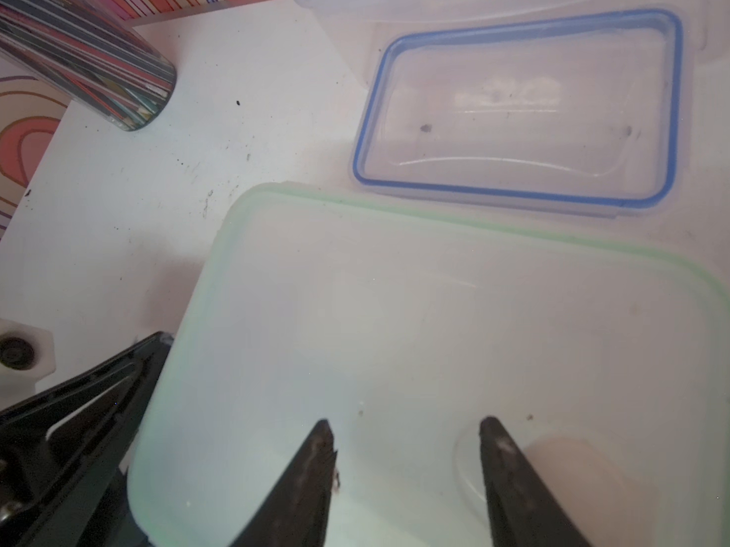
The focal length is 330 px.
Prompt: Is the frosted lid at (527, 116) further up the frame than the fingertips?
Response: yes

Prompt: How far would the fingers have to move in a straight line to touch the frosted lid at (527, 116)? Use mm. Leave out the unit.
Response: 178

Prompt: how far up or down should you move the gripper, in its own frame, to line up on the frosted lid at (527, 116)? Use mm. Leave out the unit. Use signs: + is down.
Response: -65

